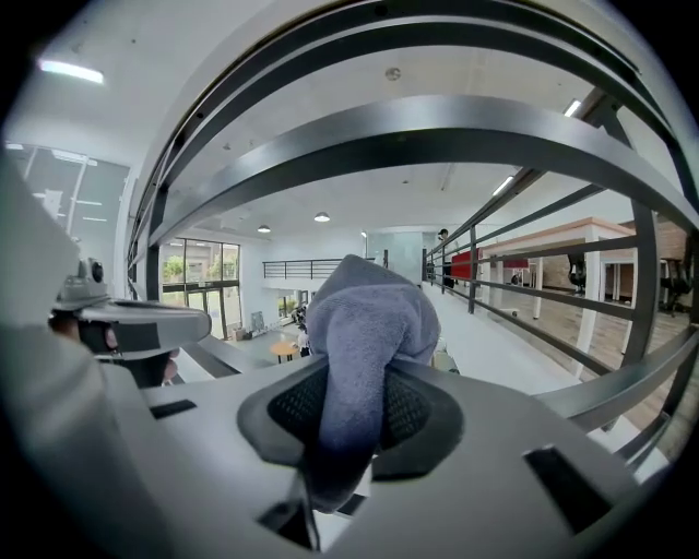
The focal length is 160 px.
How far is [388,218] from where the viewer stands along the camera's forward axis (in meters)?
6.14

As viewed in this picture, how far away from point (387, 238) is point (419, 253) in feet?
5.62

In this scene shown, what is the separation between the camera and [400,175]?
4850 millimetres

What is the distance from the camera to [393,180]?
5.20 meters

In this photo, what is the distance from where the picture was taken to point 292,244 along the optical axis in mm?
7793

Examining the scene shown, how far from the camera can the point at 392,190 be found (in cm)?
584.8

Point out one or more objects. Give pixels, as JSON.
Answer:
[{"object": "grey-blue cloth", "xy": [367, 318]}]

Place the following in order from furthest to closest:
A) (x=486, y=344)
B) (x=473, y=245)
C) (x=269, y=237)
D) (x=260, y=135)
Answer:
(x=269, y=237) → (x=260, y=135) → (x=473, y=245) → (x=486, y=344)

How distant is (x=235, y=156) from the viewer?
325.5 centimetres

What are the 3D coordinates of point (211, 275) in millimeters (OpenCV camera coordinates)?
(-6030, 18, 5947)

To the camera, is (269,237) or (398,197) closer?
(398,197)

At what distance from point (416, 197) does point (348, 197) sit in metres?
2.68

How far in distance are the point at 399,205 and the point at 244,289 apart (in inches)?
312.57

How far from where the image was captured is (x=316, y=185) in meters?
5.44

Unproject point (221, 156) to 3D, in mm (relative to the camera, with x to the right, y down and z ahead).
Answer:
(-3341, -3072, 3070)

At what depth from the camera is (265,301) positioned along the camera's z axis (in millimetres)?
8516

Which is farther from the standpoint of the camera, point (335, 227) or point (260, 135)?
point (335, 227)

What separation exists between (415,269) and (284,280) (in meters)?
6.28
